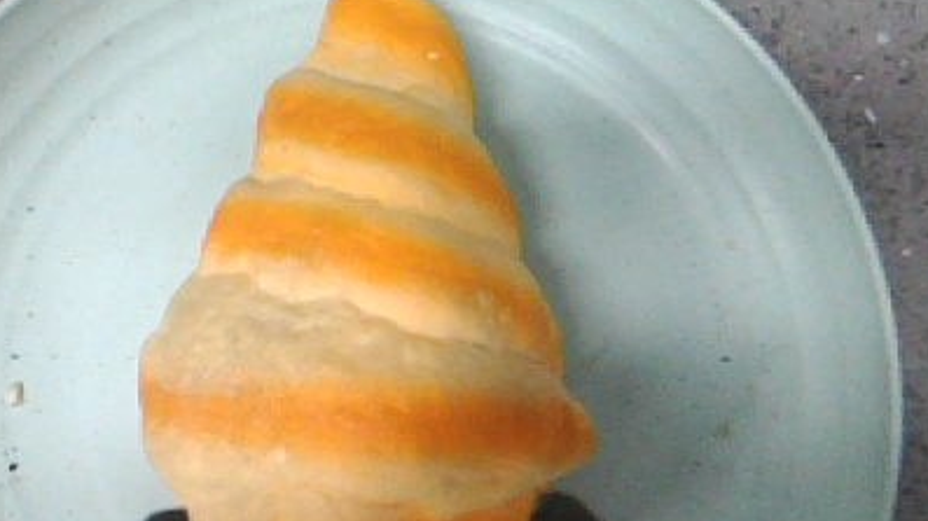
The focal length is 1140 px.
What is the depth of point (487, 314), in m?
0.202
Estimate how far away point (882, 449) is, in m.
0.218
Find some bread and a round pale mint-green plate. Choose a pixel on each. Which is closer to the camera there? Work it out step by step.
Bread: at (363, 419), depth ≈ 19.0 cm
Round pale mint-green plate: at (40, 197), depth ≈ 24.3 cm
Compare the depths: 19.0 < 24.3
Closer to the camera: bread
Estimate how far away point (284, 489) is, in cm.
19.5
